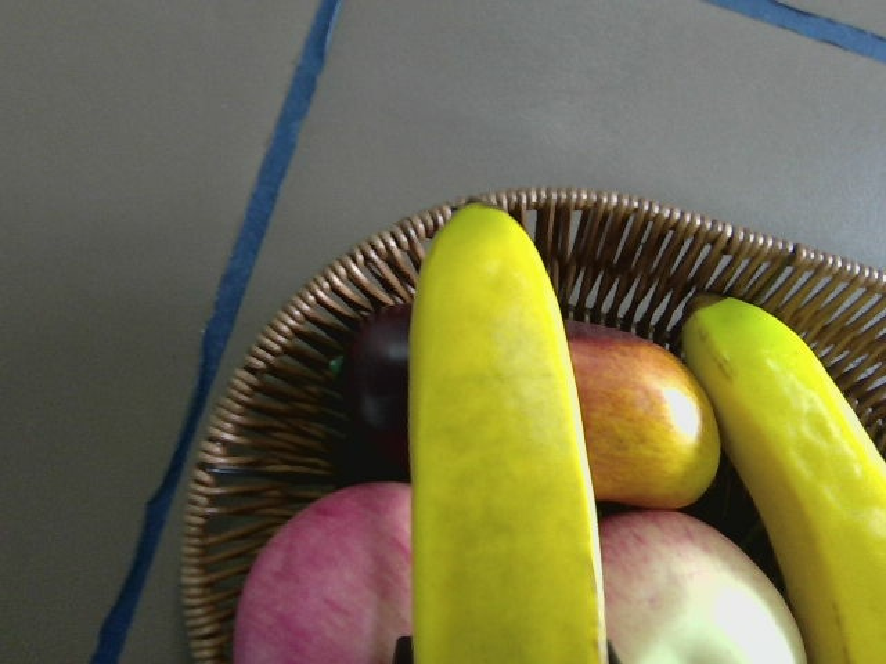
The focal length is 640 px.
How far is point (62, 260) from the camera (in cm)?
24.4
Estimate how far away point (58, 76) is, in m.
0.247
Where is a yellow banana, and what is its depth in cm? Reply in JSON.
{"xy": [505, 545], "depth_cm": 10.7}
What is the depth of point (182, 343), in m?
0.244
